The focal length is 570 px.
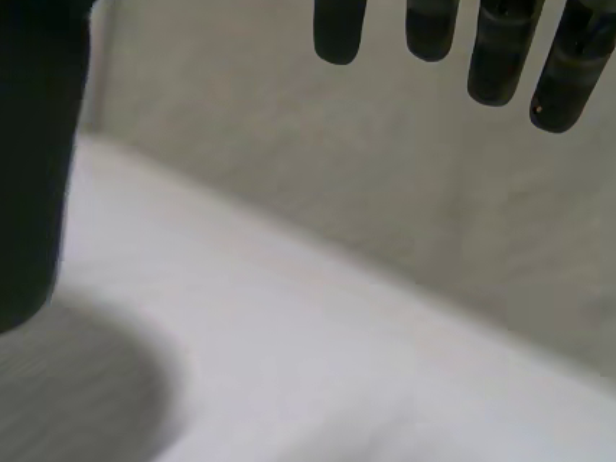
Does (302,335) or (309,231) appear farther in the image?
(309,231)

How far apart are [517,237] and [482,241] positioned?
0.121 feet

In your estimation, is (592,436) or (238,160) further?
(238,160)

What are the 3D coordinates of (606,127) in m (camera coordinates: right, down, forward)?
(0.287, -0.099, 0.544)

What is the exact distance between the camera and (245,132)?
0.76 metres

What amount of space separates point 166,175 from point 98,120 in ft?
0.65

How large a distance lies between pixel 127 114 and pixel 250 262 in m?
0.40

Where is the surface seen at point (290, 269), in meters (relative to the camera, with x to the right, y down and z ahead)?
(-0.018, 0.042, 0.617)

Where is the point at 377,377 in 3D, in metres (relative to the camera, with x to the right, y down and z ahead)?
(0.060, 0.127, 0.488)

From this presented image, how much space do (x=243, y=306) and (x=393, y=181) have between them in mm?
245

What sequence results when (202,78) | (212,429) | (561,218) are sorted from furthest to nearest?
(202,78)
(561,218)
(212,429)

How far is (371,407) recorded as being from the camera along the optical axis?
45.2 centimetres

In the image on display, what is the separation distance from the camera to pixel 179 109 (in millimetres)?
817

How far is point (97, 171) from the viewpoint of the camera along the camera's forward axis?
72.3cm

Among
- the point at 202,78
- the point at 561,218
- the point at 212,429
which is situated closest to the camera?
the point at 212,429

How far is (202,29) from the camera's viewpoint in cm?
78.0

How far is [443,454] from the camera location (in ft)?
1.39

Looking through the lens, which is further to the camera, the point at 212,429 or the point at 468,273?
the point at 468,273

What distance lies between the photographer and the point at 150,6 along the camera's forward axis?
32.51 inches

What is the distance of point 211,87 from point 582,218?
49.6 centimetres

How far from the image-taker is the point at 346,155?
68.9 centimetres

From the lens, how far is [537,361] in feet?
1.89

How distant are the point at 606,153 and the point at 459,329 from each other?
0.23m
